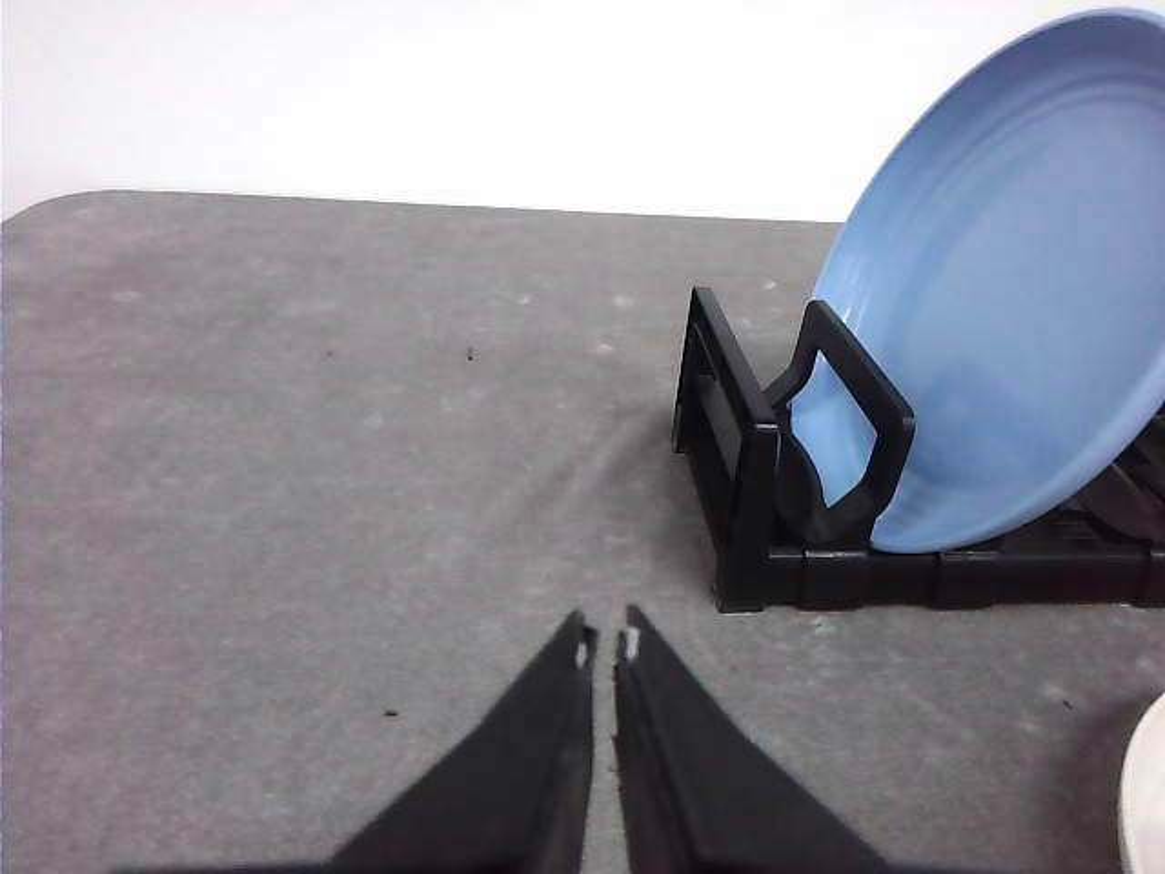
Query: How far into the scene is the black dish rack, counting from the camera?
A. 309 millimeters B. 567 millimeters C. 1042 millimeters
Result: A. 309 millimeters
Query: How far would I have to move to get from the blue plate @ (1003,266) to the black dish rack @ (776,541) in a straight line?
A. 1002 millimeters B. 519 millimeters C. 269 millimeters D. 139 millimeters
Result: D. 139 millimeters
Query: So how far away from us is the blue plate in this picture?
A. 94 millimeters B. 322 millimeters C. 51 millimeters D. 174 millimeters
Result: B. 322 millimeters
